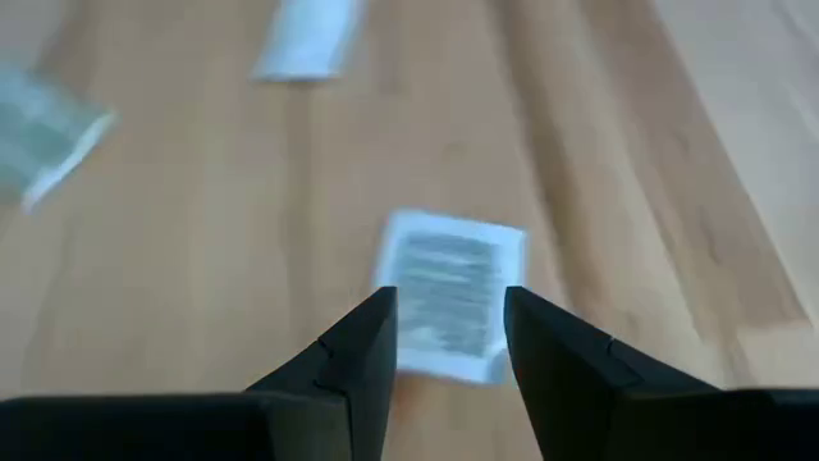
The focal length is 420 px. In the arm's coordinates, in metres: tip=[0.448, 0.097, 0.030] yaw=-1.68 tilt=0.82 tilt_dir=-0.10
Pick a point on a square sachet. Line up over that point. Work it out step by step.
Square sachet: pixel (447, 295)
Going straight down, the gripper lands at: (448, 331)
Gap right in the image ≈ 0.000 m
Gap up in the image ≈ 0.012 m
Image right, in the arm's axes = (cos(yaw), sin(yaw)) = (cos(-1.68), sin(-1.68)) = (-0.109, -0.994)
Image up, in the arm's axes = (-sin(yaw), cos(yaw)) = (0.994, -0.109)
Move = gap right × image right + gap up × image up = 0.000 × (-0.109, -0.994) + 0.012 × (0.994, -0.109) = (0.012, -0.001) m
New position = tip + move = (0.448, 0.097) + (0.012, -0.001) = (0.460, 0.096) m
Length of the move = √(0.012² + (-0.001)²) = 0.012 m
Lined up before the move (within 0.02 m)? 0.012 < 0.02, so yes
